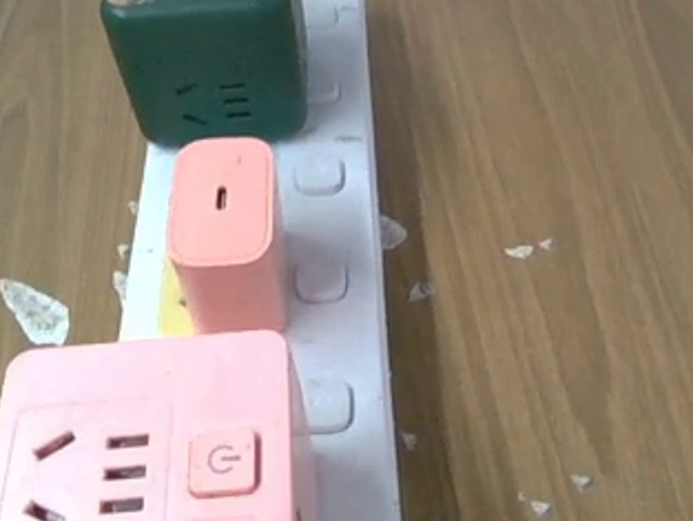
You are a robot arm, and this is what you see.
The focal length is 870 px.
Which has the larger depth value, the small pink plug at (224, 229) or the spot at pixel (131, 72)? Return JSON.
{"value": "spot at pixel (131, 72)"}
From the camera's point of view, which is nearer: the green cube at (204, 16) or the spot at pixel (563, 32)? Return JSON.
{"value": "green cube at (204, 16)"}
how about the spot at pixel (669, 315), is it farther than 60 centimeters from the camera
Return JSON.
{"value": false}
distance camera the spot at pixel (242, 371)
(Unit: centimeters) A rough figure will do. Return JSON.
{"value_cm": 18}
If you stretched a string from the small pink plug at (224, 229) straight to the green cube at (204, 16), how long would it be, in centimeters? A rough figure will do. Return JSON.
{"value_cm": 7}
